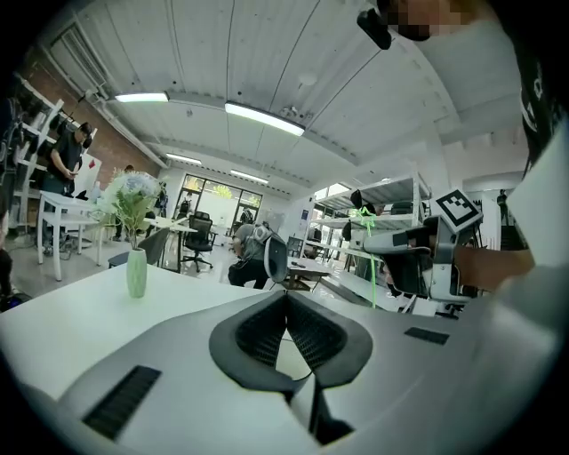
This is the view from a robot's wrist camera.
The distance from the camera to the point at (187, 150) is 3.57 m.
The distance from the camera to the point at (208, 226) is 3.12 m.
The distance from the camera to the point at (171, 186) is 4.77 m.
